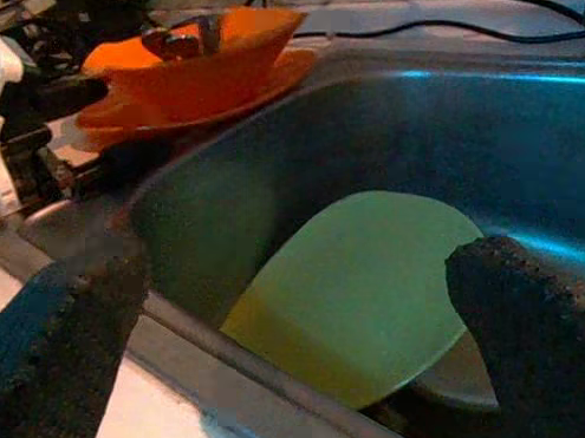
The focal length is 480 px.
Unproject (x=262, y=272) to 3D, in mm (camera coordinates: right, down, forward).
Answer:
(-27, 48, 435)

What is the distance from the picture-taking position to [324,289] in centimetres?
37.0

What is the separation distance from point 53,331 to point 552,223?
0.454 m

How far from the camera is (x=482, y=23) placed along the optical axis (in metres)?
0.473

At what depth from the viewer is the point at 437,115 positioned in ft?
1.478

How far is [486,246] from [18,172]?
0.923 ft

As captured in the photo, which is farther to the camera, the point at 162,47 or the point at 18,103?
the point at 162,47

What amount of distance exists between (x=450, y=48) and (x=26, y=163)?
0.393m

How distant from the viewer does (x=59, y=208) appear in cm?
30.4

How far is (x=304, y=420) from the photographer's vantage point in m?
0.158

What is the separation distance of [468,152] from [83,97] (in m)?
0.335

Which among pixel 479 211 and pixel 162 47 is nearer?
pixel 162 47

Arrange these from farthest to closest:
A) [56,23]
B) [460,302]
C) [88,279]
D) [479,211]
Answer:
[56,23] > [479,211] > [460,302] > [88,279]

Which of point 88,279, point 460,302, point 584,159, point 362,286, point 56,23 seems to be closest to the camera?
point 88,279

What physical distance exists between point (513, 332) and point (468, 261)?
0.054 feet

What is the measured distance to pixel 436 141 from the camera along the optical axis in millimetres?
461

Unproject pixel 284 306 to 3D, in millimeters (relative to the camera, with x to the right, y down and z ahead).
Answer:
(-7, 70, 383)

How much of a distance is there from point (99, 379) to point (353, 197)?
371mm

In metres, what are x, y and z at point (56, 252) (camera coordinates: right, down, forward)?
(-0.133, 0.019, 0.262)

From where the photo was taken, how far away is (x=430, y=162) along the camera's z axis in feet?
1.551

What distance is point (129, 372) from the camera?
186 millimetres

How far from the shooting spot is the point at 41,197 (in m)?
0.303
